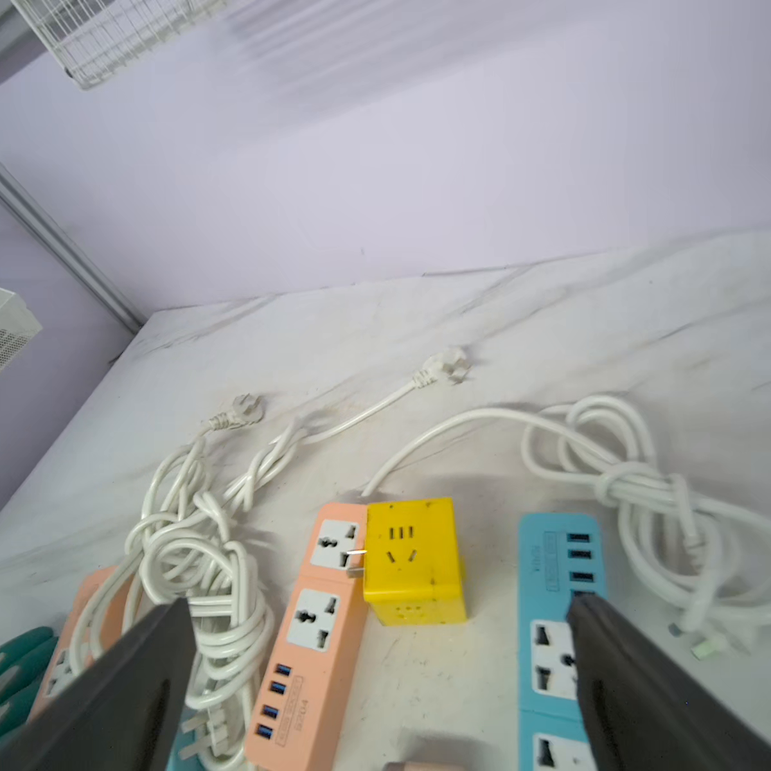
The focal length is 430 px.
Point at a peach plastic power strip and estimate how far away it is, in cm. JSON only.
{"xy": [306, 686], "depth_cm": 28.2}
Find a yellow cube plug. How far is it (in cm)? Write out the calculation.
Location: (412, 566)
Endpoints: (364, 567), (459, 559)
Size in pixels = √((459 - 364)² + (567 - 559)²) = 95 px
Physical size ≈ 6.2 cm
Depth = focal length · physical size / size in pixels = 430 · 6.2 / 95 = 28.1 cm
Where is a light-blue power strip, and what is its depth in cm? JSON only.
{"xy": [558, 539], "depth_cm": 27.2}
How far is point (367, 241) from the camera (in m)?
0.543
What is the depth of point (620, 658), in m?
0.079
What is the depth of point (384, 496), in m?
0.379
